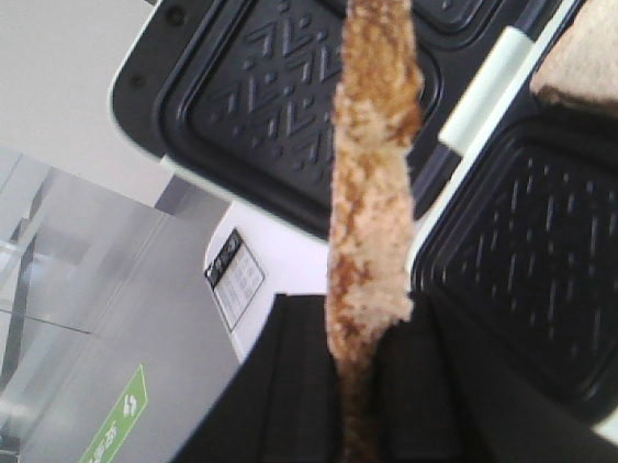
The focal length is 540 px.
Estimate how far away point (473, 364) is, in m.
0.090
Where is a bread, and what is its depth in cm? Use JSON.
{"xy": [377, 117], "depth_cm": 9.4}
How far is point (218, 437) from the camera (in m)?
0.076
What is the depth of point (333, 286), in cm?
9.8
